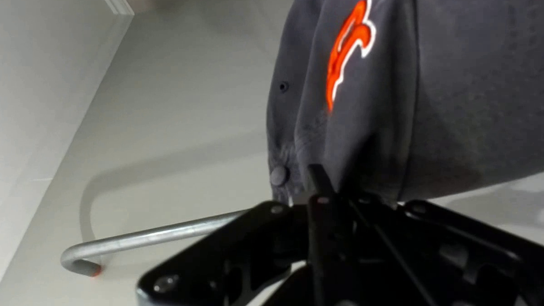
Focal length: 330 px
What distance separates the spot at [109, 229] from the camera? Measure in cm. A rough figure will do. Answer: 77 centimetres
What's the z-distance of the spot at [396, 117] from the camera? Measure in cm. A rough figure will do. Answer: 13 centimetres
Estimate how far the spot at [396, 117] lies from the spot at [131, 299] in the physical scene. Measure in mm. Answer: 112 millimetres
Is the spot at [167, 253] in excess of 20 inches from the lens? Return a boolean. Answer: true
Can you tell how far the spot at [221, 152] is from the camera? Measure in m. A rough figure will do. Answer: 0.83 metres
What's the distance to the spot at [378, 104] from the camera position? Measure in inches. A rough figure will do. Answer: 5 inches
